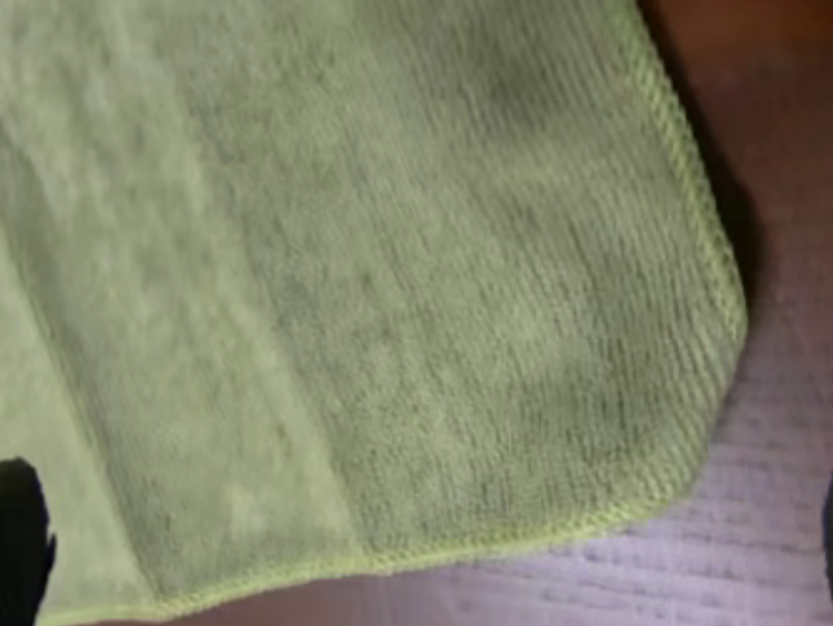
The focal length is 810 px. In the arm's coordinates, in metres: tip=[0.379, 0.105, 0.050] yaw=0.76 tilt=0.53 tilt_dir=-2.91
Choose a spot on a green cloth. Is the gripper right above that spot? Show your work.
Green cloth: pixel (155, 71)
Spot straight below the gripper: (571, 366)
Offset right in the picture ~ -0.097 m
Offset up in the picture ~ 0.053 m
Picture right, in the arm's axes = (cos(yaw), sin(yaw)) = (cos(0.76), sin(0.76)) = (0.725, 0.689)
Picture up, in the arm's axes = (-sin(yaw), cos(yaw)) = (-0.689, 0.725)
Move = offset right * picture right + offset up * picture up = -0.097 * (0.725, 0.689) + 0.053 * (-0.689, 0.725) = (-0.107, -0.028) m
Goal = tip + move = (0.379, 0.105) + (-0.107, -0.028) = (0.272, 0.077) m
Distance to move = sqrt((-0.107)**2 + (-0.028)**2) = 0.111 m
Lined up (within 0.02 m)? 0.111 >= 0.02, so no
